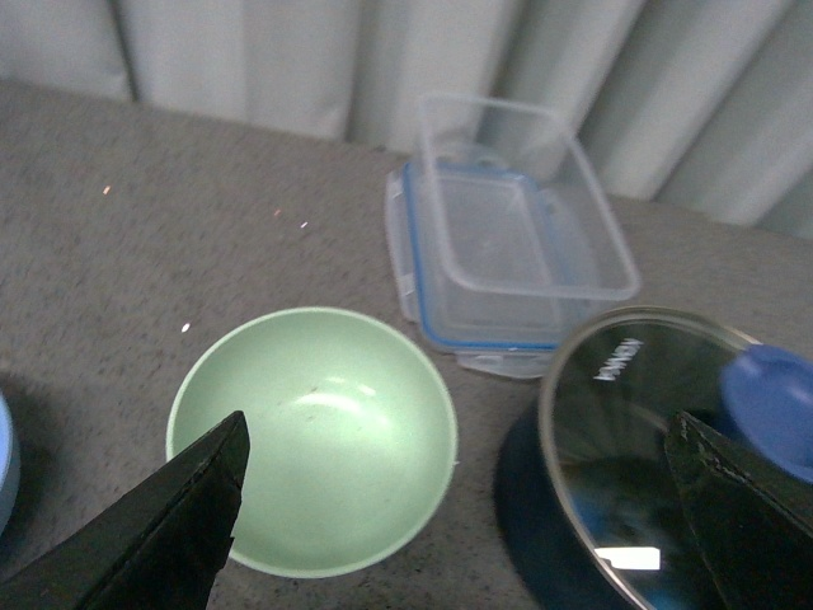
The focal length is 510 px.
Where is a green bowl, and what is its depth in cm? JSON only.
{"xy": [311, 439], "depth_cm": 28.4}
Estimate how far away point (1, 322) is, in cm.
30.3
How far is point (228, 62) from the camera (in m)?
0.418
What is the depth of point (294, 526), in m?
0.254
